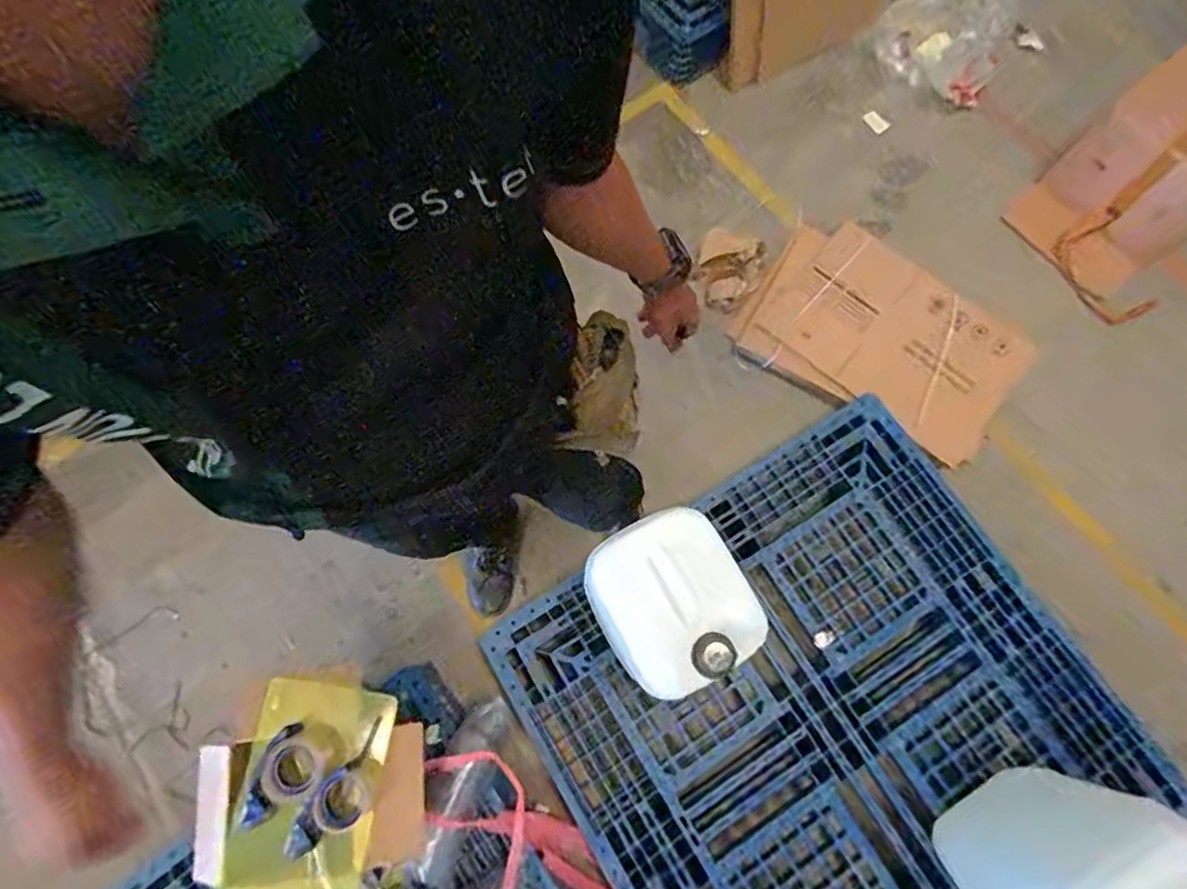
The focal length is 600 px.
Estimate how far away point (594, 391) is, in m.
0.600
